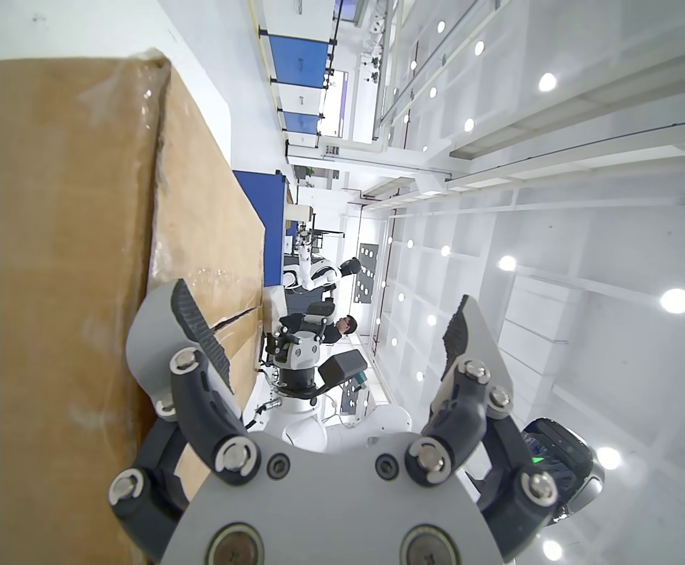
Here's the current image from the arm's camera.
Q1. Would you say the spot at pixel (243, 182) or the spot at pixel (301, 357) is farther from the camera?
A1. The spot at pixel (243, 182)

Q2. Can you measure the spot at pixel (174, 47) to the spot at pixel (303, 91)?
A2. 5.08 metres

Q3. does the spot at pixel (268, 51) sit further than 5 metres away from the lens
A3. No

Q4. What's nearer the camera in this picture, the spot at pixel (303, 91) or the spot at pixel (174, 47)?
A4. The spot at pixel (174, 47)

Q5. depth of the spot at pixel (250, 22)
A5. 2.77 metres

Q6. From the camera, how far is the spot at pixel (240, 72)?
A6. 2.71 metres

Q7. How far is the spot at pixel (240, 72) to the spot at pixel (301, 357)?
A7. 3.55 metres

